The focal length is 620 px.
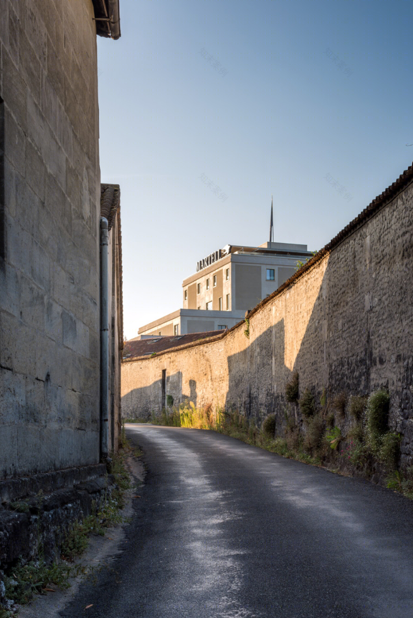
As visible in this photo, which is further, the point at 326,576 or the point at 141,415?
the point at 141,415

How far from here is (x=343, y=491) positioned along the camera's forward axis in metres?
9.19

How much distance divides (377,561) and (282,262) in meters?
57.3

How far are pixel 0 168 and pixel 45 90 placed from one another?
1655 mm

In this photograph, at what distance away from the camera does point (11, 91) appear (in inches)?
194

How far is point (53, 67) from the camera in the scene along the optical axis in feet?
20.9

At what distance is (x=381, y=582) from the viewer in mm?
4633

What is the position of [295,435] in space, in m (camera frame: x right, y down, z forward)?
(2.26, 3.21, 15.79)

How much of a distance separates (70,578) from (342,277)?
9.42 m

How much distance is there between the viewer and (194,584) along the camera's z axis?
15.7ft

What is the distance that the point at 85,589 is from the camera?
16.0 feet

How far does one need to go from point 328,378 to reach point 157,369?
22368 mm

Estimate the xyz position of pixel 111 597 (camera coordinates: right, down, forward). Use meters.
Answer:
(-0.70, 2.13, 4.64)

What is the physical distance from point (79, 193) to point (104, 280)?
173 cm

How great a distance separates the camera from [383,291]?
10.7 m

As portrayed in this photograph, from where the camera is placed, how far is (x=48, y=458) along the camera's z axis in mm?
5919

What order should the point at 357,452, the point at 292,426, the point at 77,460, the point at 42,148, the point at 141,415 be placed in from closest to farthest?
1. the point at 42,148
2. the point at 77,460
3. the point at 357,452
4. the point at 292,426
5. the point at 141,415

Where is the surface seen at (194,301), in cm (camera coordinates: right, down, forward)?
(-139, -80, 6970)

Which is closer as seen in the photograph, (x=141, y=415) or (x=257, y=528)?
(x=257, y=528)

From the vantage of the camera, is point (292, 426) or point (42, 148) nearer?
point (42, 148)

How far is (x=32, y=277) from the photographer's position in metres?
5.45

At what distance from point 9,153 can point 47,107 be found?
1.45 metres

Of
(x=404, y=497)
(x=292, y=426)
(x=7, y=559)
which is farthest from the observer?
(x=292, y=426)
